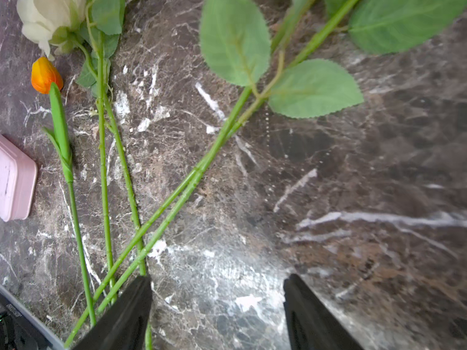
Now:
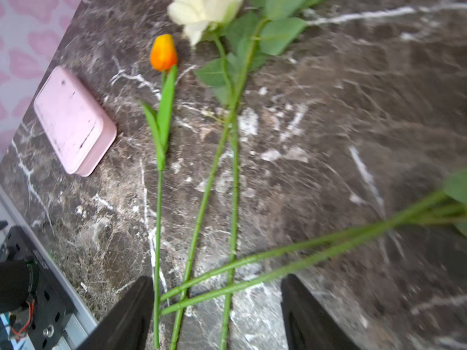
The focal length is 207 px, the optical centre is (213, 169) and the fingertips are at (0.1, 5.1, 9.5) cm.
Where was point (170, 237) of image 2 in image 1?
[94, 240]
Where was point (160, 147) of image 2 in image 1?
[64, 161]
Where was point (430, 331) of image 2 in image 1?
[291, 221]
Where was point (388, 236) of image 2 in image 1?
[241, 150]
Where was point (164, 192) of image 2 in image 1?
[81, 201]
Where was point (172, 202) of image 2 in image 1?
[89, 207]
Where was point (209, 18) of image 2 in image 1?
[56, 26]
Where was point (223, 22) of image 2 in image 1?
[72, 25]
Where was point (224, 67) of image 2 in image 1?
[89, 65]
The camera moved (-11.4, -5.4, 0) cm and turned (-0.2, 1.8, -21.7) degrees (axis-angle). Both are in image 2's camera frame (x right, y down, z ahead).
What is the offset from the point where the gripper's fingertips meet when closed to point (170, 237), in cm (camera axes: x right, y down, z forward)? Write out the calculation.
Same point in image 1: (94, 240)
Lens distortion: small
Corrected for the turn = (94, 240) rotated by (0.2, -1.8, 21.7) degrees = (67, 189)
Parallax in x = 67 - 170 = -103 px
Pixels from centre = 67 - 213 = -146 px
Depth = (focal length * move right - pixels from centre * move ahead) / parallax = (207 * (-11.4) - (-146) * 0) / (-103) = (-2359.8 - 0) / (-103) = -2359.8 / (-103) = 22.9 cm
Right of the camera ~ -4.8 cm
Down from the camera ~ 7.0 cm
Offset = (right, down, depth) - fingertips = (-4.8, 7.0, 22.9) - (0.1, 5.1, 9.5) = (-4.9, 1.9, 13.4) cm
Between the fingers? no
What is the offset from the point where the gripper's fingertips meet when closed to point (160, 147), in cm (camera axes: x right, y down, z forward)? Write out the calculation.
Same point in image 1: (64, 161)
Lens distortion: small
Corrected for the turn = (64, 161) rotated by (0.2, -1.8, 21.7) degrees = (68, 103)
Parallax in x = 68 - 160 = -92 px
Pixels from centre = 68 - 213 = -145 px
Depth = (focal length * move right - pixels from centre * move ahead) / parallax = (207 * (-11.4) - (-145) * 0) / (-92) = (-2359.8 - 0) / (-92) = -2359.8 / (-92) = 25.7 cm
Right of the camera ~ -6.5 cm
Down from the camera ~ -2.6 cm
Offset = (right, down, depth) - fingertips = (-6.5, -2.6, 25.7) - (0.1, 5.1, 9.5) = (-6.6, -7.7, 16.2) cm
Between the fingers? no
